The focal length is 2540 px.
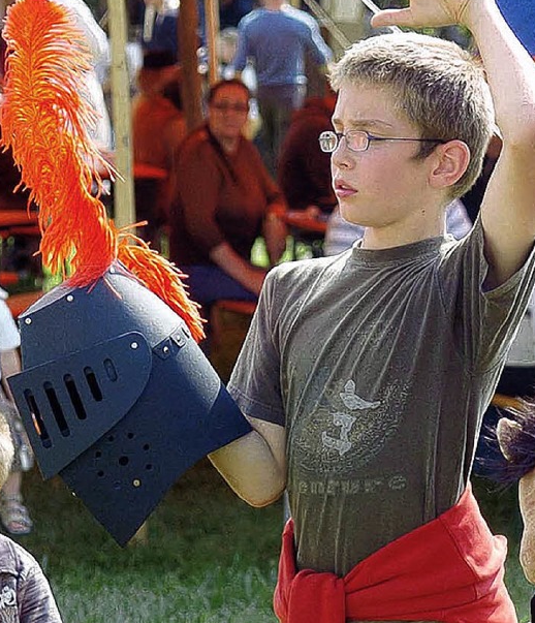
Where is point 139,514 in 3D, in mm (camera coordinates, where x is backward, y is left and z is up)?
(-3327, 167, -265)

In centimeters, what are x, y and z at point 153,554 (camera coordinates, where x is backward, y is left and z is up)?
(-839, 38, -80)

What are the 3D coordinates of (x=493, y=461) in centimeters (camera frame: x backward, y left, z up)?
(-349, -31, -21)

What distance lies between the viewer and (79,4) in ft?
44.2

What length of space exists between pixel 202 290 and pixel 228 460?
6.95 m

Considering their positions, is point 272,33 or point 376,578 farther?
point 272,33

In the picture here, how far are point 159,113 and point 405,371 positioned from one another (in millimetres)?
10321

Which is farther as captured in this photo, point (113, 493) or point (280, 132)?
point (280, 132)

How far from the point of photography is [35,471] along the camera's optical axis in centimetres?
1025

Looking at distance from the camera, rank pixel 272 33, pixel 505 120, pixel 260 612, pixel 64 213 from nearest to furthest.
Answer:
1. pixel 505 120
2. pixel 64 213
3. pixel 260 612
4. pixel 272 33

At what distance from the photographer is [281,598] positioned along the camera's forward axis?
3.68 metres

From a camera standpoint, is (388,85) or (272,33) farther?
(272,33)

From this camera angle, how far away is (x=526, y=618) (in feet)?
23.2

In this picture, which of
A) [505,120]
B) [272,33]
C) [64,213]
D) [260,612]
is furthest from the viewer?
[272,33]

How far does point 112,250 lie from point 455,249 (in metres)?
0.50

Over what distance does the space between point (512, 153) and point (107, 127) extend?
10848 millimetres

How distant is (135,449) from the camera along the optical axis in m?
3.31

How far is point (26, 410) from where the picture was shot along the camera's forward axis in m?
3.36

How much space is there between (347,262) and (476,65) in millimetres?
356

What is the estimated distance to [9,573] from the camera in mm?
4397

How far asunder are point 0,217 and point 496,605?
25.9 feet

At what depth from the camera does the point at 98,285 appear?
3422 millimetres

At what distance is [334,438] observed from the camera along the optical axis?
342 centimetres
